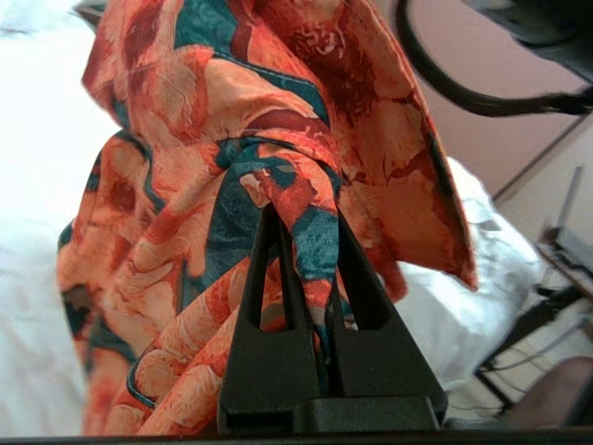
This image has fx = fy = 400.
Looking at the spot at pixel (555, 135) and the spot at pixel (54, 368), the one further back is the spot at pixel (555, 135).
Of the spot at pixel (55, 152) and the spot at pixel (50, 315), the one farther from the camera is the spot at pixel (55, 152).
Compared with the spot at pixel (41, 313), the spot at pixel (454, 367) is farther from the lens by 0.67 metres.
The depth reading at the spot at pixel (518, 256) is 1.47 metres.
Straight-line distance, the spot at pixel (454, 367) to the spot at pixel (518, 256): 0.59 metres.
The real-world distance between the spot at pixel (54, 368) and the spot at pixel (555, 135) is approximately 2.97 metres.
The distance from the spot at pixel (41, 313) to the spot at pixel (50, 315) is 0.01 metres.
